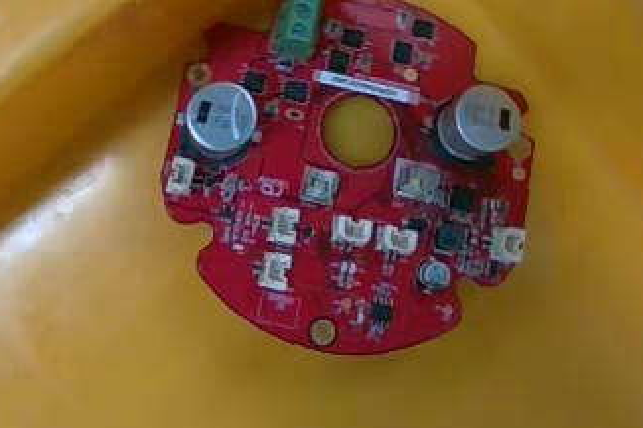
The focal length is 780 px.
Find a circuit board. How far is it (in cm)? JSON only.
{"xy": [245, 141], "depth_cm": 17.8}
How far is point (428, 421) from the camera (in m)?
0.20
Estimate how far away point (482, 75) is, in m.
0.21
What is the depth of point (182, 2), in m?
0.17
